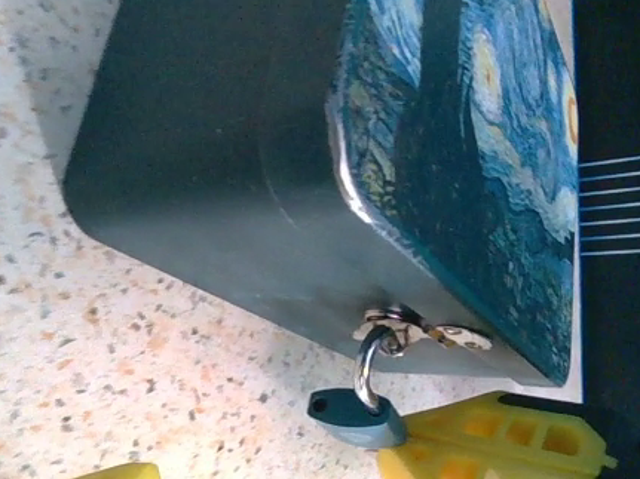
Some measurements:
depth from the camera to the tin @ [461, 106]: 12.9 cm.
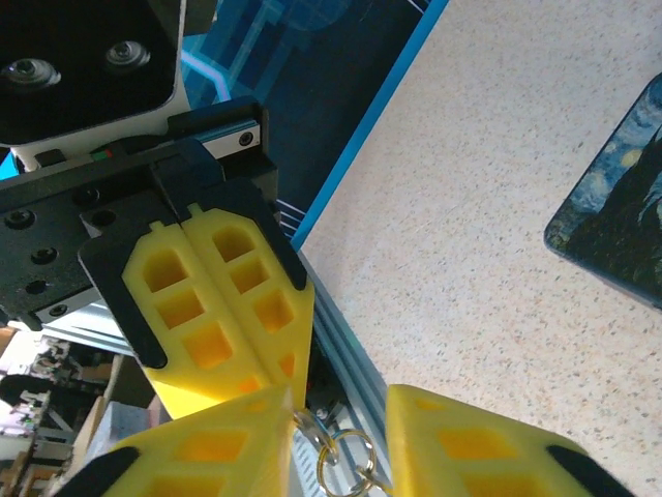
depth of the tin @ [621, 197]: 23.3 cm.
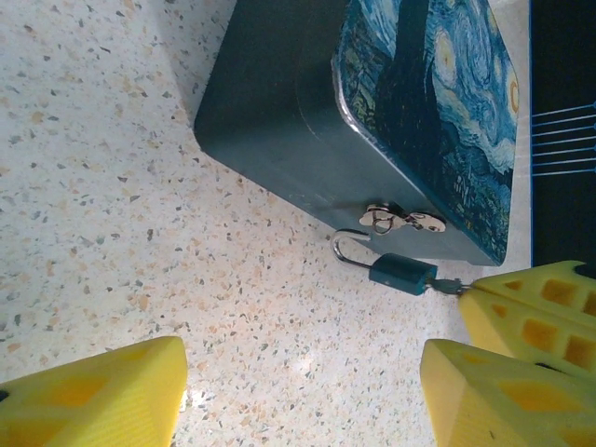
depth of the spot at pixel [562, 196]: 62.8 cm.
